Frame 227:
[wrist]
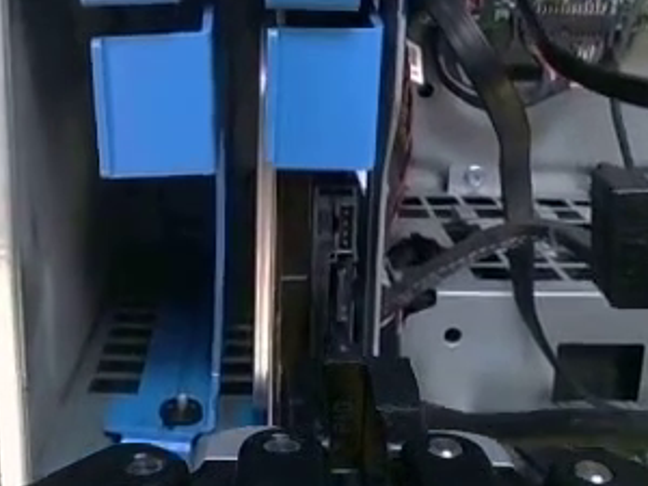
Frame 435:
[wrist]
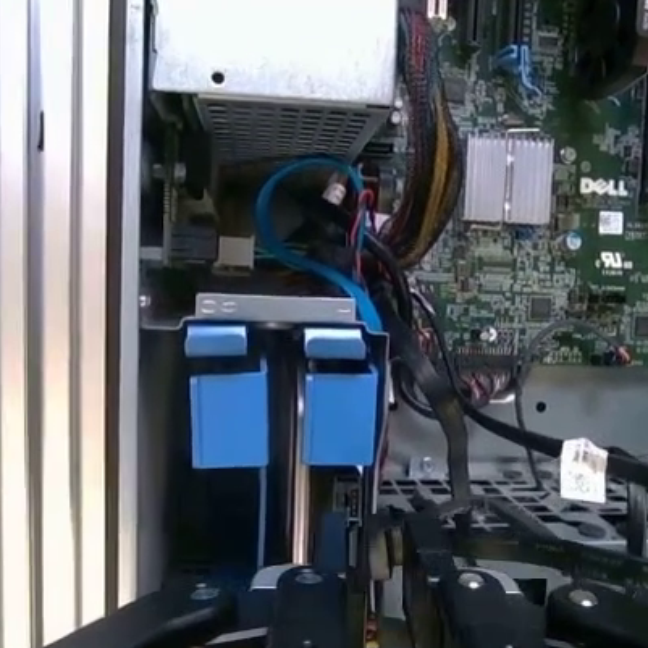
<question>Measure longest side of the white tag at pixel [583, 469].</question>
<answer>Roughly 19 millimeters.</answer>
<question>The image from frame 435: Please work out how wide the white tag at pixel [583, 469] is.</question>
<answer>That'd be about 13 millimeters.</answer>
